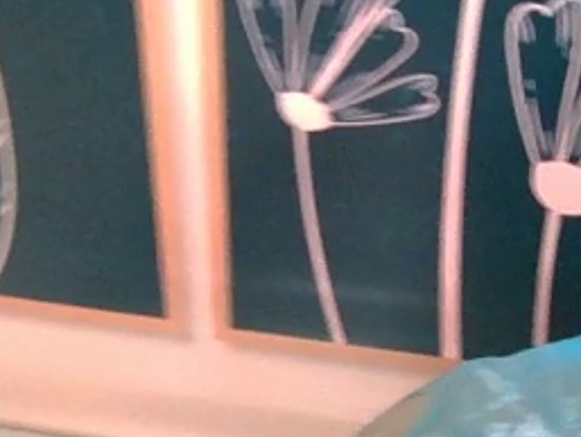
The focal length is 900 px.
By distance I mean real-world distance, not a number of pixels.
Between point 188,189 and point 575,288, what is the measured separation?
0.235 m

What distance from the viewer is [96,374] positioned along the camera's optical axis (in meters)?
0.638

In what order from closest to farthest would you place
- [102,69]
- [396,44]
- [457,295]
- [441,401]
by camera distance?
[441,401] < [396,44] < [102,69] < [457,295]

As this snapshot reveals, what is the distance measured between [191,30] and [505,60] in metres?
0.164

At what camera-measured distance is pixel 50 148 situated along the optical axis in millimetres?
536

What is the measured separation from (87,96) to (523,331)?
0.294 meters

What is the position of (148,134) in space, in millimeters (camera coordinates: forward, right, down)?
(517, -82, -48)

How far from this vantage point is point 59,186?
551 millimetres

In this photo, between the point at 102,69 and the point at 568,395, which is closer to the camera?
the point at 568,395

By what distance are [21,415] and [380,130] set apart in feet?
1.196

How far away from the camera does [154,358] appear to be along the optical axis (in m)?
0.618

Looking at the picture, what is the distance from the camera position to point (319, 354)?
0.586m

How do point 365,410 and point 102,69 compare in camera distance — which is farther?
point 365,410

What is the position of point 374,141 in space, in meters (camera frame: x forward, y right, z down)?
(0.491, 0.046, -0.042)

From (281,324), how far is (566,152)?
8.39 inches

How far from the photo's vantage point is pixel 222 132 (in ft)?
1.660

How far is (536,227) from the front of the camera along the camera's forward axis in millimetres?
500

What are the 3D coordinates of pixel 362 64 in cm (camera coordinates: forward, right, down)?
(46.6, 3.8, -8.0)

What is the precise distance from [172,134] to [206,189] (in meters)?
0.039

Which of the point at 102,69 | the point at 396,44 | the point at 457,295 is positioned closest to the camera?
the point at 396,44

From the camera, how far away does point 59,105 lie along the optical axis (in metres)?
0.518

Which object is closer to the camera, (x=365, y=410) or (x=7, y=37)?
(x=7, y=37)

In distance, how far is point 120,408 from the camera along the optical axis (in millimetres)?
652
